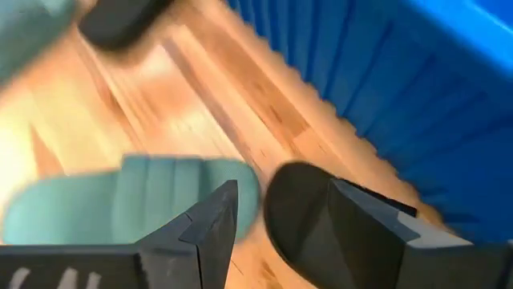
<question>Going straight to the black wide-strap slide near 351,239 from the sage green slide near 104,208, does the wrist move toward the image's left or right side?</question>
<answer>Right</answer>
<question>Suppose the left side of the image were blacked out. Would the sage green slide near 104,208 be hidden?</question>
<answer>Yes</answer>
